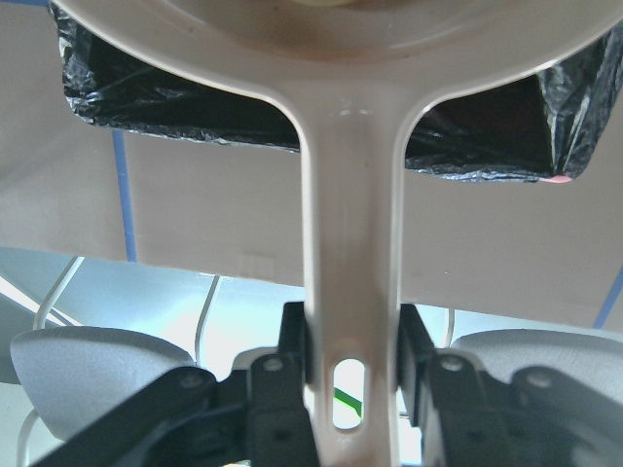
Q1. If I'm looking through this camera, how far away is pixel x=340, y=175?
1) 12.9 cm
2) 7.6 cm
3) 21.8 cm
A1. 1

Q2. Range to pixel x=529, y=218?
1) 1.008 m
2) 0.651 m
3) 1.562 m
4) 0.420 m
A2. 4

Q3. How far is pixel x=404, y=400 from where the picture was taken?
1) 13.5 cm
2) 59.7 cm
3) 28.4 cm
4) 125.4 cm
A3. 1

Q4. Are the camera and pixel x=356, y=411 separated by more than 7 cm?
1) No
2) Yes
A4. 2

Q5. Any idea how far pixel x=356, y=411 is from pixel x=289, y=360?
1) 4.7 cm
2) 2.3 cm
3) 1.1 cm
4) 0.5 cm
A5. 1

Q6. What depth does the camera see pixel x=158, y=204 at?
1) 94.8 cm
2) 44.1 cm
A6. 2

